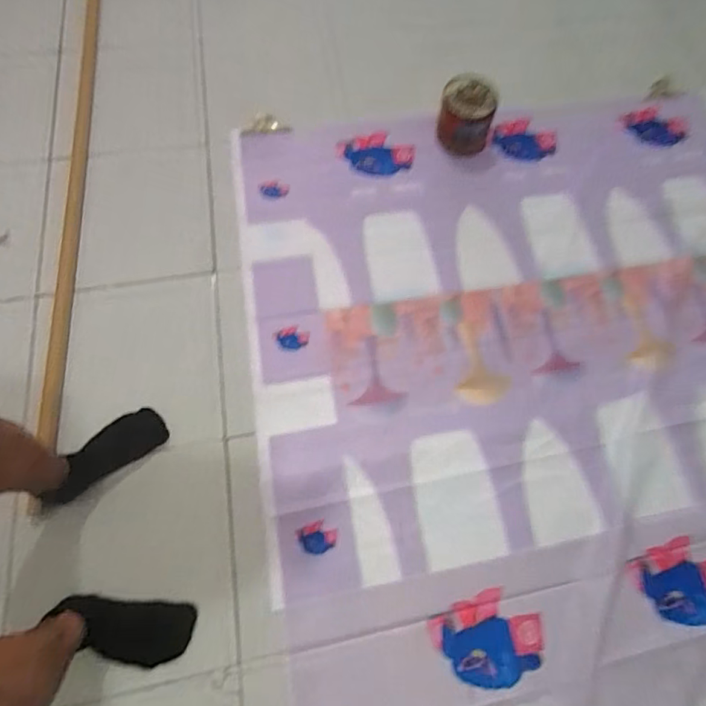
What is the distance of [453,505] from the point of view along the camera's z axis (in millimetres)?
992

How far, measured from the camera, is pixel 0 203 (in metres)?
1.263

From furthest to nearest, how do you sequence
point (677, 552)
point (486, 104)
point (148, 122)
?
point (148, 122)
point (486, 104)
point (677, 552)

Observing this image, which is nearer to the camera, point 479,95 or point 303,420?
point 303,420

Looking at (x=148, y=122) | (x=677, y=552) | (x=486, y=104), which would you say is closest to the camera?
(x=677, y=552)

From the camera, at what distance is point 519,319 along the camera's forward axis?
112.1 cm

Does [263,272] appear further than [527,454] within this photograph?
Yes

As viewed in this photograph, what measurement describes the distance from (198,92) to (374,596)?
1394mm

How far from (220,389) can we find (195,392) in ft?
0.170

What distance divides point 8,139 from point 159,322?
0.752 metres

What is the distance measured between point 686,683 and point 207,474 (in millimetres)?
990

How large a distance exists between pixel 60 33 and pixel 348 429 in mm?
1445

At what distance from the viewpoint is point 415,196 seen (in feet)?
4.016

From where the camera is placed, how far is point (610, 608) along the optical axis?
934 millimetres

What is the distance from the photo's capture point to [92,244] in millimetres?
1242

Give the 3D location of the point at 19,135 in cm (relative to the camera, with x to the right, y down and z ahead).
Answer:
(-92.2, -60.9, 133.8)

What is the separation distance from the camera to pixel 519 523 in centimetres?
98.0

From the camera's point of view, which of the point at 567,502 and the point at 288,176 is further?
the point at 288,176

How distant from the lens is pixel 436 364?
1.087 metres

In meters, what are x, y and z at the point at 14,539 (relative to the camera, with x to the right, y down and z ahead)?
(-0.622, 0.337, 0.970)

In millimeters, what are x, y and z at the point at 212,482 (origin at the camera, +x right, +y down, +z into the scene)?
(-285, 260, 1032)

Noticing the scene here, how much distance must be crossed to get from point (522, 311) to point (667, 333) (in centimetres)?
35.1

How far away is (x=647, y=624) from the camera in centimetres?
92.5
